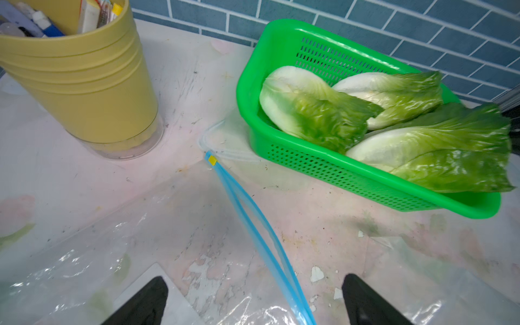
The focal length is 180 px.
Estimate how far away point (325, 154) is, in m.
0.221
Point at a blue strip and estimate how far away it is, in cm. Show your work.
Location: (286, 279)
Opposite edges: (256, 248), (277, 237)
Span in pixels = sqrt((277 - 256)**2 + (248 - 237)**2) = 24 px
Physical span ~ 3.2 cm
Distance = focal length * physical span / span in pixels = 180 * 3.2 / 24 = 24.0 cm
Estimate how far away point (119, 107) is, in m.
0.188
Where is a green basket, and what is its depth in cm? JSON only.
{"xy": [293, 43], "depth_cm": 32.9}
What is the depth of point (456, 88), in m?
0.523
